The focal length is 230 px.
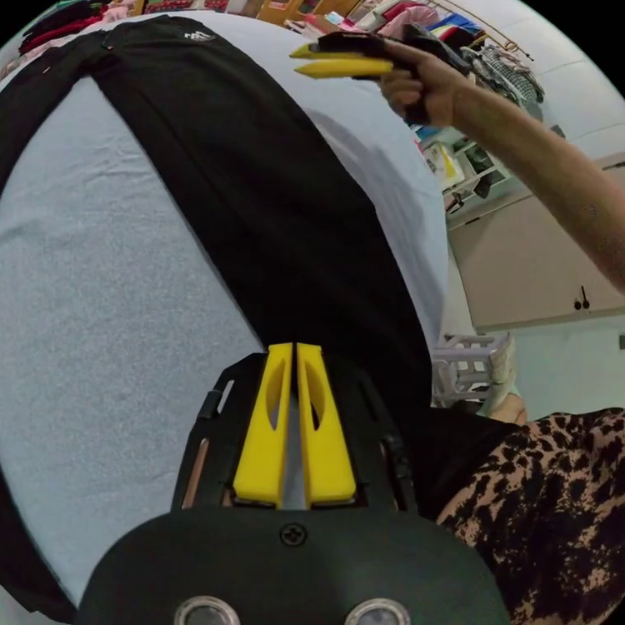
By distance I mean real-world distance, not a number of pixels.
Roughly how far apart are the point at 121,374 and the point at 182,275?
0.080 metres

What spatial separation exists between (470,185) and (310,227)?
1.706 meters

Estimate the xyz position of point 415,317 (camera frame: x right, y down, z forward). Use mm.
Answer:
(113, 3, 245)

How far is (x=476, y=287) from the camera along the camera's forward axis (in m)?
1.597

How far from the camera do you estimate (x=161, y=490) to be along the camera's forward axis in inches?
4.26

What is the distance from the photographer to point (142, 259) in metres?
0.138

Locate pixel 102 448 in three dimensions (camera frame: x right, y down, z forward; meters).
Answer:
(-0.140, 0.085, 0.097)

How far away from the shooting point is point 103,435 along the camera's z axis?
10.0 centimetres

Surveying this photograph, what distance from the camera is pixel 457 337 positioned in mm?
1304

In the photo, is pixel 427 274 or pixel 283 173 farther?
pixel 427 274

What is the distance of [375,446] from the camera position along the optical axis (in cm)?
6.7

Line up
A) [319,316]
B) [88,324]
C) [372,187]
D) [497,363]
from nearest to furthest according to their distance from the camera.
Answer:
[88,324], [319,316], [372,187], [497,363]

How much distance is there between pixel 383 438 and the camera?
0.071 meters

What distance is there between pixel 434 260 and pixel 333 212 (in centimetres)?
16.2

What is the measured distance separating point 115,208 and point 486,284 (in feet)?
6.637

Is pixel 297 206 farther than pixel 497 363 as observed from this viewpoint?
No

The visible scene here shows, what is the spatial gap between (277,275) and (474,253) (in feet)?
6.322

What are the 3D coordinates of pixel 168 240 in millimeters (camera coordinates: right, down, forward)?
(-102, -56, 149)

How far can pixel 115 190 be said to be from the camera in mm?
134

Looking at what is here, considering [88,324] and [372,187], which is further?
[372,187]

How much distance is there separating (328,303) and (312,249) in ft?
0.157

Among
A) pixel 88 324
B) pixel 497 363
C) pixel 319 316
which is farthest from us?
pixel 497 363

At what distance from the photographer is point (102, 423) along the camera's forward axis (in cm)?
10.2
